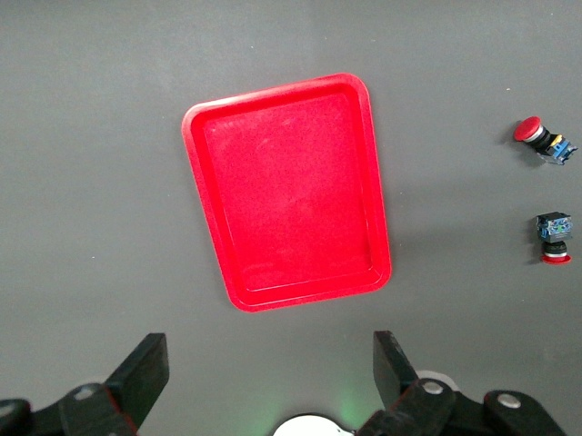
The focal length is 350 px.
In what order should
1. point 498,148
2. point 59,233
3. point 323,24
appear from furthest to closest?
point 59,233 → point 498,148 → point 323,24

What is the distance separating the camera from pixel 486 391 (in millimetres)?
661

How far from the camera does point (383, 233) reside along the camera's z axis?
1.795 ft

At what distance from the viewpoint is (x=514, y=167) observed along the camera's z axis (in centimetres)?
53.8

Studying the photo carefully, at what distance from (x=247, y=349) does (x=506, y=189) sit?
1.668ft

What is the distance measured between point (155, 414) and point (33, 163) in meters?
0.50

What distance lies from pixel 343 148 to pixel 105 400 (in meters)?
0.47

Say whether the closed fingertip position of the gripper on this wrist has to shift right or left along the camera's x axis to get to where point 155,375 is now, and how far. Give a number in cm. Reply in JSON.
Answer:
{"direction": "left", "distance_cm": 4.5}

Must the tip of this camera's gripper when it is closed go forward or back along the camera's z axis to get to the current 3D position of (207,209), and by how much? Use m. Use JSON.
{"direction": "forward", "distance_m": 0.366}

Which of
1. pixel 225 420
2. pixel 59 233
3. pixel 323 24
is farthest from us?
pixel 225 420

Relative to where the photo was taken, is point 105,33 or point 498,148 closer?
point 105,33

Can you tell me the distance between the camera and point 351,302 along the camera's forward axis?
604 millimetres

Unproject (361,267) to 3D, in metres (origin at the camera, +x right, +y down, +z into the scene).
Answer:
(0.112, 0.076, 0.584)

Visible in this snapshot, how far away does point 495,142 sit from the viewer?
52.6 centimetres

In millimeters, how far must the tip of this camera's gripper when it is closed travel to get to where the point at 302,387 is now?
552

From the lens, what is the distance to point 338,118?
1.684ft

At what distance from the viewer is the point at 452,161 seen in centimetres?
53.4

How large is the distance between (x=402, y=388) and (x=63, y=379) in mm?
748

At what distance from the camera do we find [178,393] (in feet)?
2.17

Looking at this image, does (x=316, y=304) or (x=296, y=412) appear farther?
(x=296, y=412)

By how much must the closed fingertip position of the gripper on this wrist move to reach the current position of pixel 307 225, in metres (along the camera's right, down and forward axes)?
(0.033, -0.056, 0.398)

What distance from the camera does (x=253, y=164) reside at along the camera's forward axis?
0.53 m

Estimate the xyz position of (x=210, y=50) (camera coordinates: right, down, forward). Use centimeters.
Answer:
(-11.6, -24.0, 48.9)

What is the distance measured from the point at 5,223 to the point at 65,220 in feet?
0.32

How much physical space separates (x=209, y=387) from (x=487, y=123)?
0.65m

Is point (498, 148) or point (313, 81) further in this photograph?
point (498, 148)

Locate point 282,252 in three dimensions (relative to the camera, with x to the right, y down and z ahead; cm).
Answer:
(-1.9, 5.1, 57.7)
